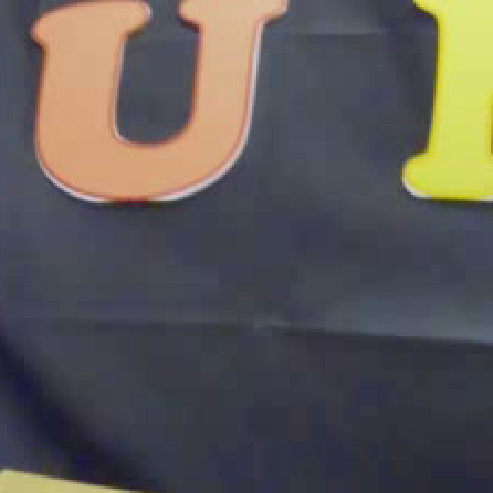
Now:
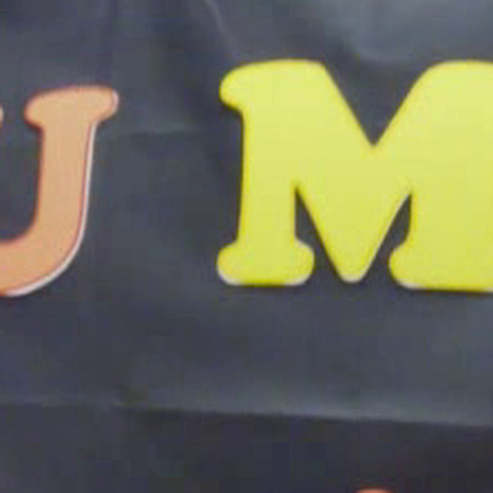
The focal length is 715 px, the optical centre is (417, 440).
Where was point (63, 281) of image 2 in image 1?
[220, 187]
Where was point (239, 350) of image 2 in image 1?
[421, 270]
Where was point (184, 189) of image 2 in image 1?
[365, 95]
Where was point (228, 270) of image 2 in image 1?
[415, 183]
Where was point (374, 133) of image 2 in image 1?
out of view
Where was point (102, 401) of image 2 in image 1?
[263, 321]
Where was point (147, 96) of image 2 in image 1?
out of view
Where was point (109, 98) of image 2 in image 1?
out of view
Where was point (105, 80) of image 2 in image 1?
out of view
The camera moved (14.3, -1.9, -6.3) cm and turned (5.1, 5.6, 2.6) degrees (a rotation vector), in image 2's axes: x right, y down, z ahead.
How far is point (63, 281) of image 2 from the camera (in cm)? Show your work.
Same point in image 1: (220, 187)
Lens distortion: too large to triangulate
Depth by eye ≈ 81.4 cm
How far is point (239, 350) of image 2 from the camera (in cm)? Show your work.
Same point in image 1: (421, 270)
Lens distortion: too large to triangulate
Depth by eye ≈ 85.2 cm
